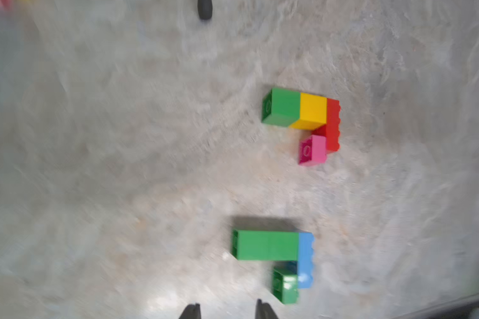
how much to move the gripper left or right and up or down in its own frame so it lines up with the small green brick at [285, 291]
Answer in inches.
2.7in to the right, 5.1in down
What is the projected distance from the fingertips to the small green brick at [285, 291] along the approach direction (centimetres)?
roughly 11.6cm
